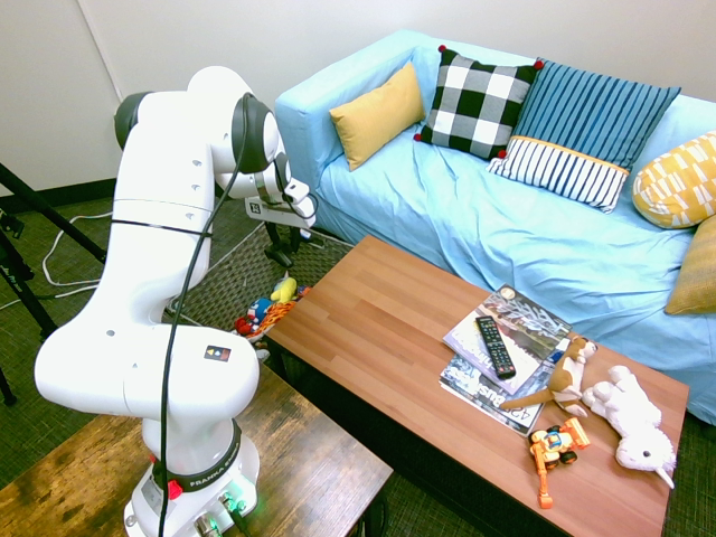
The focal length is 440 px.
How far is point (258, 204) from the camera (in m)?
1.16
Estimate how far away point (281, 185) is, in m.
0.98
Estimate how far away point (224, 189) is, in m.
0.96
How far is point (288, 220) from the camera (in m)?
1.15
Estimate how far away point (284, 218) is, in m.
1.15
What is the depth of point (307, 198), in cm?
111.5
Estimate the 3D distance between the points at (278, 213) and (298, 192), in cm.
9.7
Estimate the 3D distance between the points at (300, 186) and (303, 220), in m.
0.09
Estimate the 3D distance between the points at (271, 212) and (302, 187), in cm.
11.7
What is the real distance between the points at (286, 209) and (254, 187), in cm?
16.5
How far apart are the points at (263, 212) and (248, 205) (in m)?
0.05
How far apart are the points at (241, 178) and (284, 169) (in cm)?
9.7
